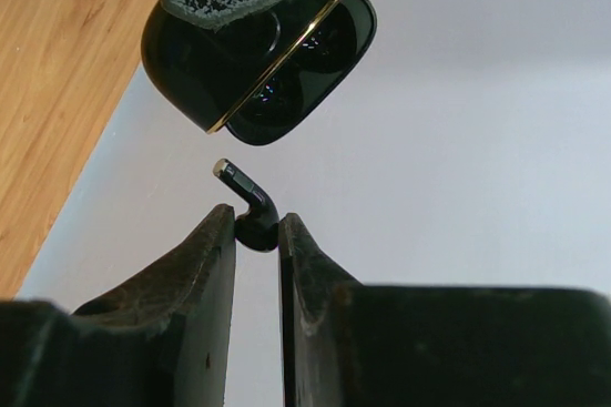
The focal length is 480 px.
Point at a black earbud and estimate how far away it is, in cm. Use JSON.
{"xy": [257, 223], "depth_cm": 14.1}
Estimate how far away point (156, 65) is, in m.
0.115
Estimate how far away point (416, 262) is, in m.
0.575
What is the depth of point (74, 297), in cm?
61.4
